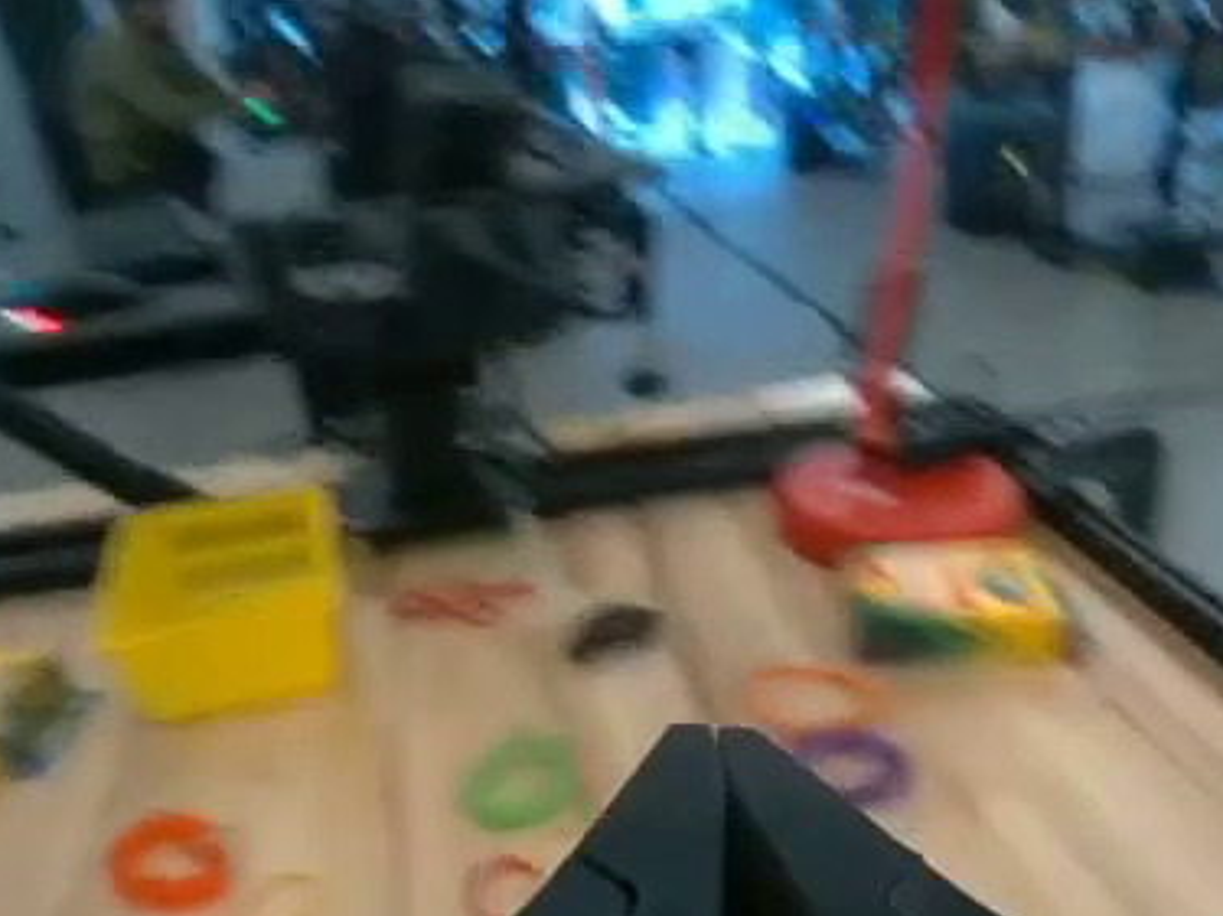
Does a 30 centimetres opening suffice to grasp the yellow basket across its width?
Yep.
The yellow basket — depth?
Roughly 51.2 centimetres.
